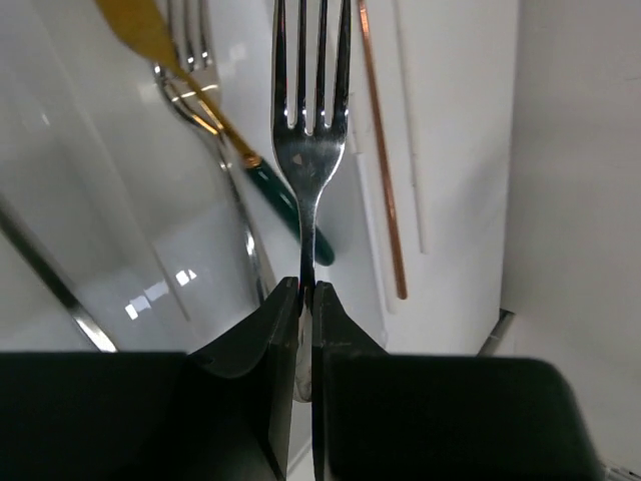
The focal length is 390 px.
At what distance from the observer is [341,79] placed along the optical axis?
0.400ft

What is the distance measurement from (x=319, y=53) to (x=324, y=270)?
14.5cm

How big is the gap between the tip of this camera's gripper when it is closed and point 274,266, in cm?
6.3

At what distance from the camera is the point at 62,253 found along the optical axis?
5.17 inches

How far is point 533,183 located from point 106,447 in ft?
2.000

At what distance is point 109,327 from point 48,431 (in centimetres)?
13.4

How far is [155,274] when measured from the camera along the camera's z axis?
15.9cm

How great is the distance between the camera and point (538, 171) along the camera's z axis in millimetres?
531

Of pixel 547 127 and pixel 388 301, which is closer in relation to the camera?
pixel 388 301

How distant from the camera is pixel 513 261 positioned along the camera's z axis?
0.624 m

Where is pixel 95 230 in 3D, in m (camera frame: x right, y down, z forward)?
(-0.080, -0.005, 0.138)

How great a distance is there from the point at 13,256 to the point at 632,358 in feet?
2.447

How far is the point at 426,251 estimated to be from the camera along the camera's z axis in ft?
1.183

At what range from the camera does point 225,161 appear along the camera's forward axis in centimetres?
16.9

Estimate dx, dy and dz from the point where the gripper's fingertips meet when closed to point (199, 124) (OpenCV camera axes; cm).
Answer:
(-4.2, -6.4, 0.7)

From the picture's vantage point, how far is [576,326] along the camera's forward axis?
0.614m

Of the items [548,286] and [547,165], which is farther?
[548,286]

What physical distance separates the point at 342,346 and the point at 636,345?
677 mm

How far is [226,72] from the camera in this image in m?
0.164

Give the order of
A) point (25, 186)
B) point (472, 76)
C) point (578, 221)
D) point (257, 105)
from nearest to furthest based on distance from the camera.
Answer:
1. point (25, 186)
2. point (257, 105)
3. point (472, 76)
4. point (578, 221)

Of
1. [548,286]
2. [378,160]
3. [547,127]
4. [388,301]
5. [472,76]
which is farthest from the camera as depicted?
[548,286]

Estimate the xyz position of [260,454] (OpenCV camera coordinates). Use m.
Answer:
(-0.011, 0.037, 0.070)

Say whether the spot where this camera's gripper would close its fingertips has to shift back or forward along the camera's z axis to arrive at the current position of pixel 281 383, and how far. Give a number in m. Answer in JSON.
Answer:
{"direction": "back", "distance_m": 0.068}

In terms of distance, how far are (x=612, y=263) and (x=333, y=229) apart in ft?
1.630

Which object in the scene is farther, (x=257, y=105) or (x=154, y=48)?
(x=257, y=105)

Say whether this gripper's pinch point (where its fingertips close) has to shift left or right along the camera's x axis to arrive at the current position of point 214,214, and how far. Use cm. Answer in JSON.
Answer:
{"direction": "left", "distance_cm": 4.0}

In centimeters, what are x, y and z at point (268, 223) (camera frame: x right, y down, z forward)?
(-2.6, -1.0, 20.0)
